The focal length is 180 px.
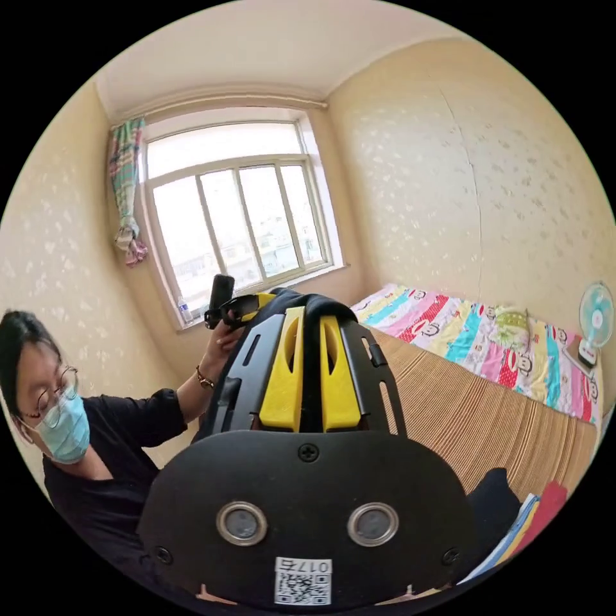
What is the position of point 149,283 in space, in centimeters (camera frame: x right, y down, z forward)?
(-135.6, -26.6, 116.3)

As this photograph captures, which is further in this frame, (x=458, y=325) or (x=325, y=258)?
(x=325, y=258)

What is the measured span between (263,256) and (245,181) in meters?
0.807

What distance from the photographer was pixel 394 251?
168.8 cm

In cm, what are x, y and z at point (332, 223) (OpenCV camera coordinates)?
(24.9, -101.2, 185.5)

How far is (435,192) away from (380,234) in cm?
74.9

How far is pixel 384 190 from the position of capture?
1451 millimetres

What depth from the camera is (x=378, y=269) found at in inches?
77.64

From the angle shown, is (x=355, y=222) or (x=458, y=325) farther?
(x=355, y=222)

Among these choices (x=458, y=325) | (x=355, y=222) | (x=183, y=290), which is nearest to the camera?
(x=458, y=325)

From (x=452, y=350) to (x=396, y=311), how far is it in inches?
23.32

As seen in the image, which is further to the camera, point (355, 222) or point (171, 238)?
point (355, 222)

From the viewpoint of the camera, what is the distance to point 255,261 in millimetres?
1690

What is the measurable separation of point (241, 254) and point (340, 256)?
1.074 m

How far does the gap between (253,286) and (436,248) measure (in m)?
1.750

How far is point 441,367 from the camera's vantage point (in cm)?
78.6

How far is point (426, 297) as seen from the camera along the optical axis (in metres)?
1.430

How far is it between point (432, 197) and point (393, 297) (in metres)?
0.981

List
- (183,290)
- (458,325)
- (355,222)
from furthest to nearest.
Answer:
1. (355,222)
2. (183,290)
3. (458,325)

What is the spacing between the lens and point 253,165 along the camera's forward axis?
54.98 inches

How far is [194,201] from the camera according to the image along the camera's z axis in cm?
124.0

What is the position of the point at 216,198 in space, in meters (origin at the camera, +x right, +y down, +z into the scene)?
(-0.864, -1.076, 1.345)

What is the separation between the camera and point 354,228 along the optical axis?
1938mm
